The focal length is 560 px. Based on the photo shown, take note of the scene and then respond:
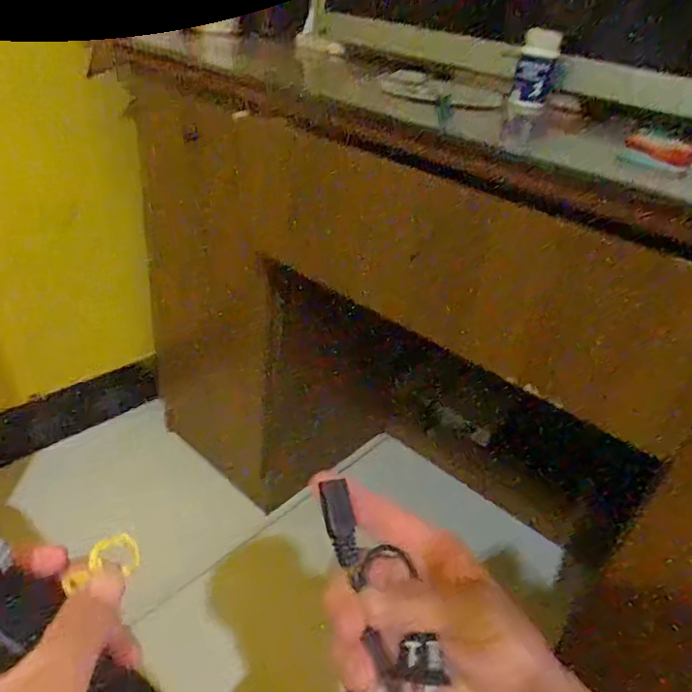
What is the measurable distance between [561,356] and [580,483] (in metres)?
0.12

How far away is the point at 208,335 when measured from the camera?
113.4cm

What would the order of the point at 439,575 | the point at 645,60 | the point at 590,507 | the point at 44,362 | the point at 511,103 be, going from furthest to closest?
the point at 44,362
the point at 511,103
the point at 645,60
the point at 590,507
the point at 439,575

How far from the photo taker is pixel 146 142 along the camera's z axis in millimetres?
1034

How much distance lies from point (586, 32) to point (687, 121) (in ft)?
0.56

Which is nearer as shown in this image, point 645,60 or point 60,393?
point 645,60

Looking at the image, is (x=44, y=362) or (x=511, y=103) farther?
(x=44, y=362)

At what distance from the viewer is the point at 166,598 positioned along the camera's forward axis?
3.910ft

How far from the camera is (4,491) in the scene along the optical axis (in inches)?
44.89

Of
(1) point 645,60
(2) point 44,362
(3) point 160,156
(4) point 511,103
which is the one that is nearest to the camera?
(1) point 645,60

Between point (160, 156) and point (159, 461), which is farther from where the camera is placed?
point (159, 461)

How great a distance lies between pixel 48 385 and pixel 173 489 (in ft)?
1.14

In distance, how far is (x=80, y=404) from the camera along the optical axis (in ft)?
3.94

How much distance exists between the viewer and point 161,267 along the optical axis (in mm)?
1117

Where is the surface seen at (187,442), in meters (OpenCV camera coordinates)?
(-0.349, 0.212, 1.233)

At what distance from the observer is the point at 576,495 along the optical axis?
1.765 feet

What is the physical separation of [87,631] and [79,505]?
1.11 meters

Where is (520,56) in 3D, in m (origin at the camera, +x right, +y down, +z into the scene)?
(0.220, -0.364, 0.705)

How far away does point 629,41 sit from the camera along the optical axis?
0.65m

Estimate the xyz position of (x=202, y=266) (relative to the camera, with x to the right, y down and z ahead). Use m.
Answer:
(-0.281, -0.156, 1.096)

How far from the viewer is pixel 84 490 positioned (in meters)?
1.21

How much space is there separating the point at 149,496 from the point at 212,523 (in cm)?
15.2

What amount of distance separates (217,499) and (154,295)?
469mm
